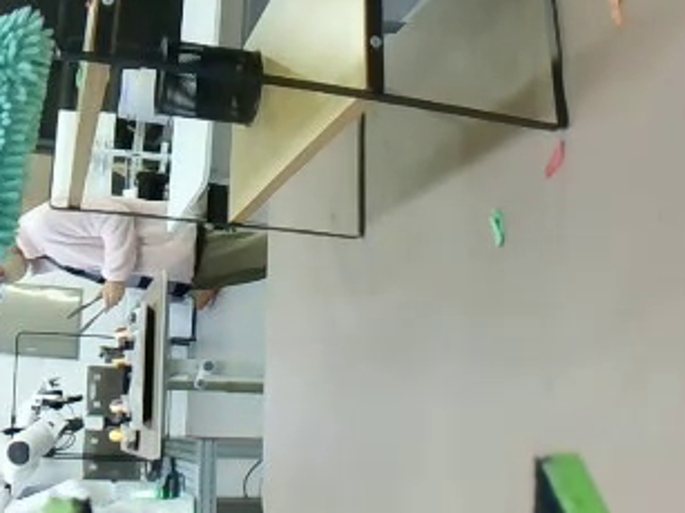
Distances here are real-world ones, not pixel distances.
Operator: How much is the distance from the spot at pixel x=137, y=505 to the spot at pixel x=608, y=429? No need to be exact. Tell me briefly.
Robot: ~2223 mm
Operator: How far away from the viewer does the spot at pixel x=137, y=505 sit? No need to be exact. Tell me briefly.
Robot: 2451 mm or so.
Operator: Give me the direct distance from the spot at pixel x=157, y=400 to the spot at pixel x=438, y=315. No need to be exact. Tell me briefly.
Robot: They're about 1841 mm apart.
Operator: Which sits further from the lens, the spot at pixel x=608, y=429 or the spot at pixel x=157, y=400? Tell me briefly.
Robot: The spot at pixel x=157, y=400 is deeper.
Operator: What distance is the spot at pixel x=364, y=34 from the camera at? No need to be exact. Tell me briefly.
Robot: It's 530 mm away.
